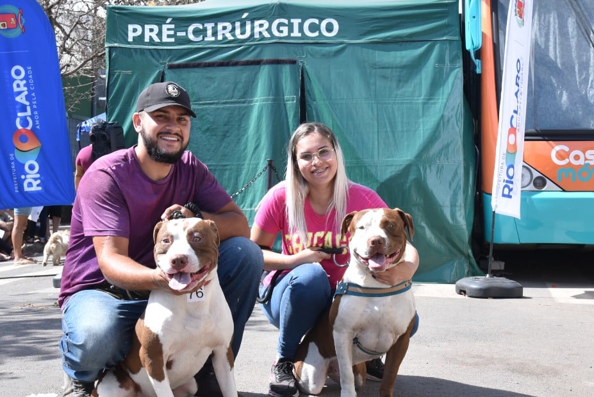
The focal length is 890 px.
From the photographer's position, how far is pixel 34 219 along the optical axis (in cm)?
1349

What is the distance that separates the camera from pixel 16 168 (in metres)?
9.86

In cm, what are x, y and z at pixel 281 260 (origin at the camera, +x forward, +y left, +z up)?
(445, 8, -30)

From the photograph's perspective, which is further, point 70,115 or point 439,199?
point 70,115

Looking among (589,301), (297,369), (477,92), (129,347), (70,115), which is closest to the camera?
(129,347)

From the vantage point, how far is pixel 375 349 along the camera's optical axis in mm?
4150

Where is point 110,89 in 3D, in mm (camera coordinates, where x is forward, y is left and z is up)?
(9631, 1999, 1171)

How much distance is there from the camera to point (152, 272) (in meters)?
3.49

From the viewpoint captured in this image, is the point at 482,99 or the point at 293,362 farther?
the point at 482,99

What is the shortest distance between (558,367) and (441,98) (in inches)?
173

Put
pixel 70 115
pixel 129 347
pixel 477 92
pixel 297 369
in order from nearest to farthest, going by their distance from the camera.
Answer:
pixel 129 347 → pixel 297 369 → pixel 477 92 → pixel 70 115

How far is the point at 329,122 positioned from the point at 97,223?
5.71 m

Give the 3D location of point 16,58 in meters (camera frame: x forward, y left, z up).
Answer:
(9.78, 3.05, 1.53)

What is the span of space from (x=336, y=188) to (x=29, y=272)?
7001mm

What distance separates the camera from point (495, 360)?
548 centimetres

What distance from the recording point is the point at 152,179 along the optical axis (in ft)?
13.4

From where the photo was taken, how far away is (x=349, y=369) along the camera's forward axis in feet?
13.6

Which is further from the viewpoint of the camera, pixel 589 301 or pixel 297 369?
pixel 589 301

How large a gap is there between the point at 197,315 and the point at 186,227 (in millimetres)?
369

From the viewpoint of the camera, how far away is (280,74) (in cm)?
935

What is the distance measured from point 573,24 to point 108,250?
610 cm

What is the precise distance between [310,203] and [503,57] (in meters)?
4.60

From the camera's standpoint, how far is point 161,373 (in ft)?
11.7
